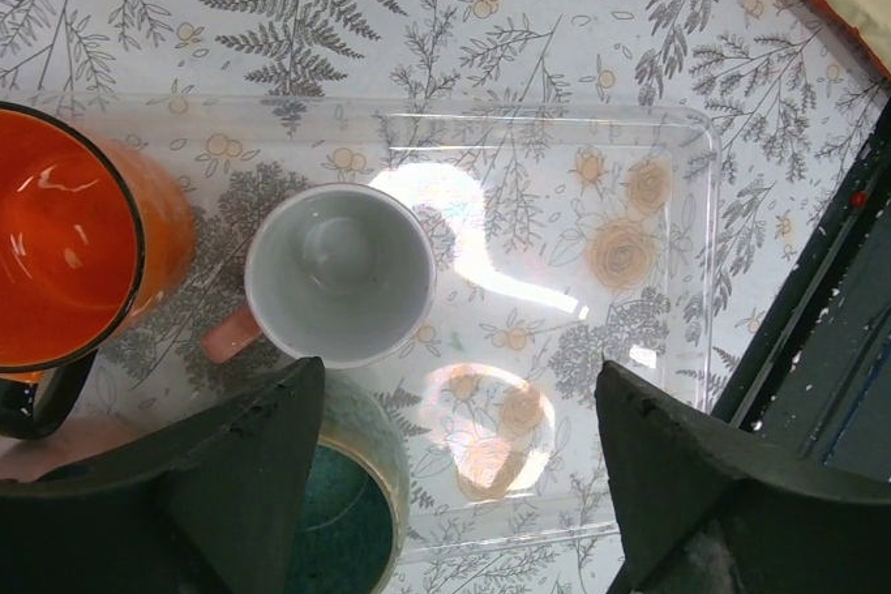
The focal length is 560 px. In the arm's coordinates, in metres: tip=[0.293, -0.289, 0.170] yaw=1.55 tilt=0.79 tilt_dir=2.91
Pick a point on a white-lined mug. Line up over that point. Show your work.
White-lined mug: at (339, 276)
Going straight down, the gripper lands at: (421, 331)
Gap right in the picture ≈ -0.030 m
Gap up in the picture ≈ 0.015 m
Picture right, in the arm's axes = (cos(yaw), sin(yaw)) = (cos(1.55), sin(1.55)) = (0.021, 1.000)
Picture up, in the arm's axes = (-sin(yaw), cos(yaw)) = (-1.000, 0.021)
Move = gap right · picture right + gap up · picture up = -0.030 · (0.021, 1.000) + 0.015 · (-1.000, 0.021) = (-0.016, -0.030) m
New position = tip + move = (0.293, -0.289) + (-0.016, -0.030) = (0.277, -0.319) m
Distance to move = √((-0.016)² + (-0.030)²) = 0.034 m
Lined up to begin with (within 0.02 m)? 0.034 ≥ 0.02, so no
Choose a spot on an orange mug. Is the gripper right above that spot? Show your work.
Orange mug: at (20, 236)
Going straight down, the gripper lands at: (421, 331)
Gap right in the picture ≈ -0.172 m
Gap up in the picture ≈ 0.034 m
Picture right, in the arm's axes = (cos(yaw), sin(yaw)) = (cos(1.55), sin(1.55)) = (0.021, 1.000)
Picture up, in the arm's axes = (-sin(yaw), cos(yaw)) = (-1.000, 0.021)
Move = gap right · picture right + gap up · picture up = -0.172 · (0.021, 1.000) + 0.034 · (-1.000, 0.021) = (-0.038, -0.171) m
New position = tip + move = (0.293, -0.289) + (-0.038, -0.171) = (0.255, -0.460) m
Distance to move = √((-0.038)² + (-0.171)²) = 0.175 m
Lined up (within 0.02 m)? 0.175 ≥ 0.02, so no
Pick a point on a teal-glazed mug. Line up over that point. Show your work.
Teal-glazed mug: at (346, 517)
Going straight down, the gripper lands at: (421, 331)
Gap right in the picture ≈ -0.030 m
Gap up in the picture ≈ -0.111 m
Picture right, in the arm's axes = (cos(yaw), sin(yaw)) = (cos(1.55), sin(1.55)) = (0.021, 1.000)
Picture up, in the arm's axes = (-sin(yaw), cos(yaw)) = (-1.000, 0.021)
Move = gap right · picture right + gap up · picture up = -0.030 · (0.021, 1.000) + (-0.111) · (-1.000, 0.021) = (0.110, -0.032) m
New position = tip + move = (0.293, -0.289) + (0.110, -0.032) = (0.403, -0.321) m
Distance to move = √(0.110² + (-0.032)²) = 0.115 m
Lined up to begin with (within 0.02 m)? 0.115 ≥ 0.02, so no
